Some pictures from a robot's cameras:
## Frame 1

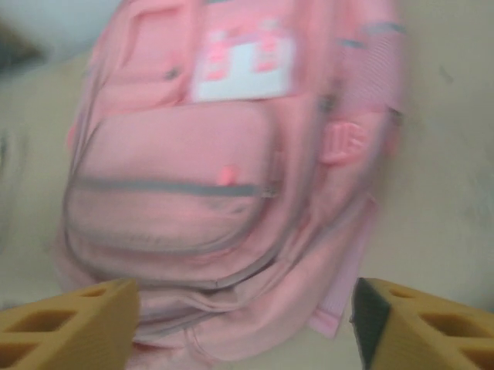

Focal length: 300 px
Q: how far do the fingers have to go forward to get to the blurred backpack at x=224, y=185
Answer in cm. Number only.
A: 15.4
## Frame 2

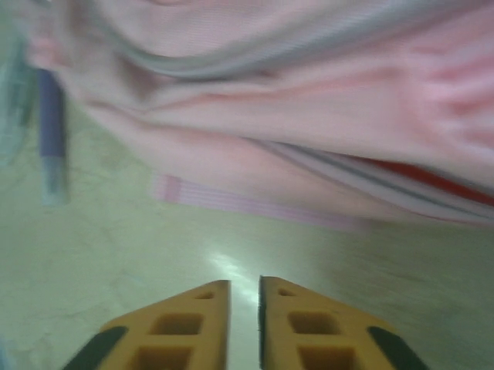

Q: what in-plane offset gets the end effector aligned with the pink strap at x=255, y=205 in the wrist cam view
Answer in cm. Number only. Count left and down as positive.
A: -0.2, -0.5
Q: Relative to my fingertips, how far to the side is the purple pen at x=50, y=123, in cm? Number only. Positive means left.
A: +14.9
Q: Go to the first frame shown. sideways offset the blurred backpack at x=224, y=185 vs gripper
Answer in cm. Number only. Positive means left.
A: +2.1
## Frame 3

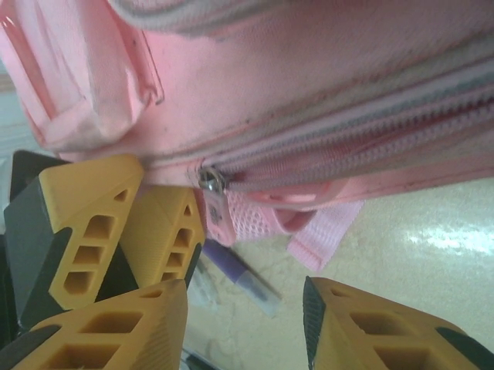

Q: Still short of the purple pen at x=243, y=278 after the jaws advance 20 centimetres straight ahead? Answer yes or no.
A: no
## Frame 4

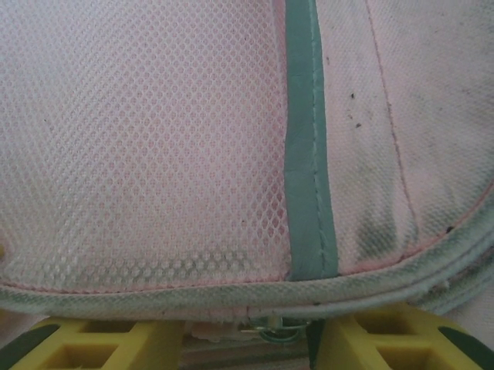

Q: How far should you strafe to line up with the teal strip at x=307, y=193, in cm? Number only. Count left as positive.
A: -1.3
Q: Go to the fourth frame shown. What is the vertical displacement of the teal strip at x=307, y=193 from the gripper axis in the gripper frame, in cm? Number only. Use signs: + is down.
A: -4.0
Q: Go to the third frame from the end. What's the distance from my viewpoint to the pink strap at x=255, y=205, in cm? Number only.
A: 13.6
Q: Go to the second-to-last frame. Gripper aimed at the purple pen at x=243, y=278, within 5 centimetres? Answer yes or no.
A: no
